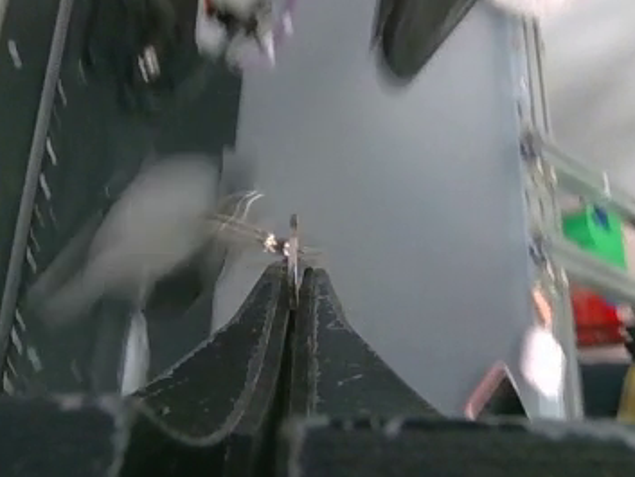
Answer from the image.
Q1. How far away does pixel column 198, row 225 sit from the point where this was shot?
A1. 44.3 cm

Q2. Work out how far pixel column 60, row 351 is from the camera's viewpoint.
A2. 36.9 cm

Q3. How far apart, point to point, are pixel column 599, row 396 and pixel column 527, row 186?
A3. 41.0 cm

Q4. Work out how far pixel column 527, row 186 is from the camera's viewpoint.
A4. 76.5 cm

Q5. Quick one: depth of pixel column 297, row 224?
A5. 50.2 cm

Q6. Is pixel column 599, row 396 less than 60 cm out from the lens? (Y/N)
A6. N

